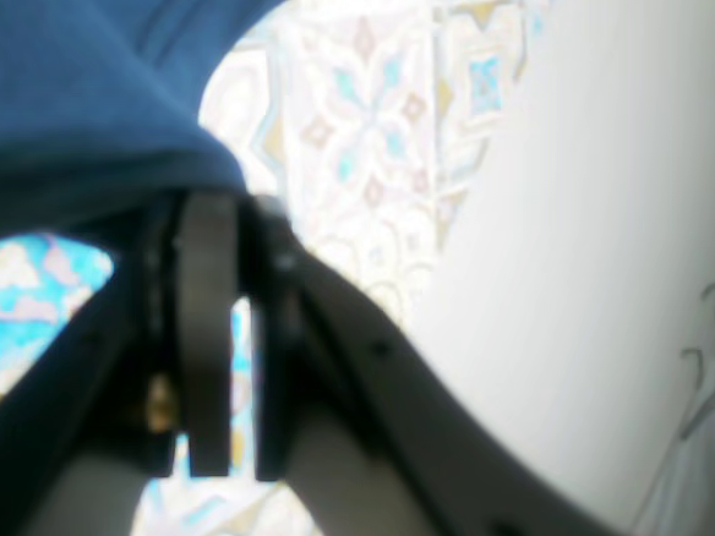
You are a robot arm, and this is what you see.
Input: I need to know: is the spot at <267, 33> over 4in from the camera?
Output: yes
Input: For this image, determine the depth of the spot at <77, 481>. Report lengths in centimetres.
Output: about 6.5cm
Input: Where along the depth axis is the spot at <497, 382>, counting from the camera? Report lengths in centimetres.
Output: about 40.9cm
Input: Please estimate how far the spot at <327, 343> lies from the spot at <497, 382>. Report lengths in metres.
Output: about 0.339m
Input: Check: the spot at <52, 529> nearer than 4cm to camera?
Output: no
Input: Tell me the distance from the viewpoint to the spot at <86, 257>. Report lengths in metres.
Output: about 0.201m
